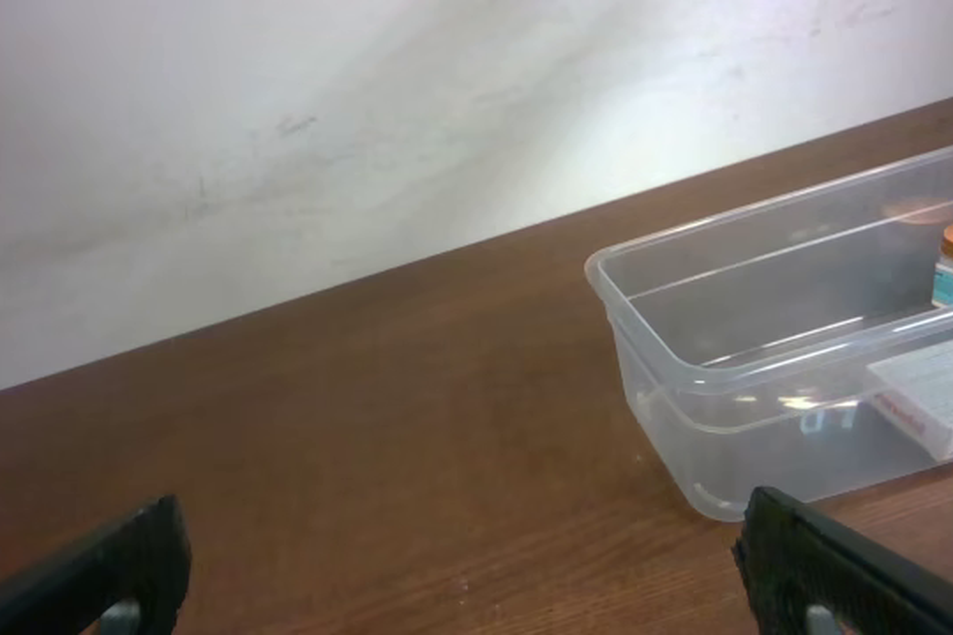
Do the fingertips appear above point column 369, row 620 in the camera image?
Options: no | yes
yes
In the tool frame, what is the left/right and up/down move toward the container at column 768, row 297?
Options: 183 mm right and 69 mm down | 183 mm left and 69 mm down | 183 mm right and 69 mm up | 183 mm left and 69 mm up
183 mm right and 69 mm down
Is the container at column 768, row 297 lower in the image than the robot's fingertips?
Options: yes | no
no
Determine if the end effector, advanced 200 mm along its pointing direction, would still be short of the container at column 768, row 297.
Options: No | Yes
Yes
